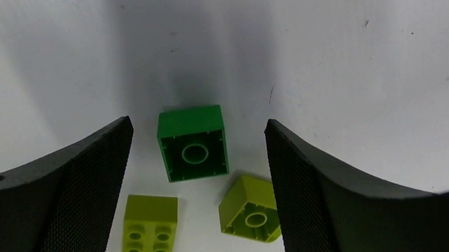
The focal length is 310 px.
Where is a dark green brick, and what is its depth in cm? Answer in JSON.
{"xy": [192, 151], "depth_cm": 15.3}
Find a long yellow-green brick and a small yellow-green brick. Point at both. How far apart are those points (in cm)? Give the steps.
Long yellow-green brick: pixel (149, 235), depth ≈ 18.3 cm
Small yellow-green brick: pixel (251, 215), depth ≈ 18.5 cm
Gap in the image plane ≈ 6.3 cm
Depth gap = 18.5 − 18.3 = 0.2 cm
Straight-line distance = √(gap in the image plane² + depth gap²) = √(6.3² + 0.2²) = 6.3 cm
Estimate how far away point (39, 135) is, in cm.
16.5
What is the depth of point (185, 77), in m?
0.154
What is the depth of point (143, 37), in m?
0.142
